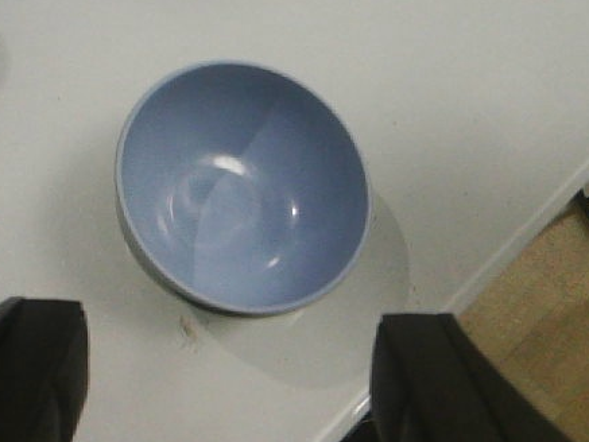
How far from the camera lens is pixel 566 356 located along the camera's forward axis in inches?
50.65

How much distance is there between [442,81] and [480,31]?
2.04 inches

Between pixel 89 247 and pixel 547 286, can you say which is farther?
pixel 547 286

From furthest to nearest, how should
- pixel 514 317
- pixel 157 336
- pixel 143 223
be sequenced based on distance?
pixel 514 317 → pixel 157 336 → pixel 143 223

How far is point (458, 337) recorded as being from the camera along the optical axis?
10.6cm

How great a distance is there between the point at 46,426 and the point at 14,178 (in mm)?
323

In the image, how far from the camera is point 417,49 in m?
0.459

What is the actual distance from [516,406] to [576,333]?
1325 millimetres

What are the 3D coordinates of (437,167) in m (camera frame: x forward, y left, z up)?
(0.434, -0.092, 0.035)

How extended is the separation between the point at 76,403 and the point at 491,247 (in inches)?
14.07

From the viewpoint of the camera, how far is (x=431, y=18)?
46.9cm

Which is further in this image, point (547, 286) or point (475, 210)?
point (547, 286)

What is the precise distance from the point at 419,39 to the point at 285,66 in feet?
0.323

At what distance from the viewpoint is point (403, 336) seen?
10.6cm

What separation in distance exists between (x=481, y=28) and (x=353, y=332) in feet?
0.776

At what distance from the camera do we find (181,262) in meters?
0.349

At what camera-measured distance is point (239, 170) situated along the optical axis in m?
0.384

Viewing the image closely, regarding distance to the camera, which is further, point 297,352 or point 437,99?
point 437,99

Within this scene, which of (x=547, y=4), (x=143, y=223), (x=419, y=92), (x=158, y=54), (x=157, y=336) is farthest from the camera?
(x=547, y=4)

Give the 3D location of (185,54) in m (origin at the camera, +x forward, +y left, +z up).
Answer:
(0.424, 0.071, 0.108)

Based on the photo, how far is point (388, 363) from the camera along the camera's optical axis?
0.106 metres

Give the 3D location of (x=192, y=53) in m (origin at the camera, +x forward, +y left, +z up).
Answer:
(0.425, 0.067, 0.110)

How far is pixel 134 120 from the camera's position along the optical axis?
310 millimetres
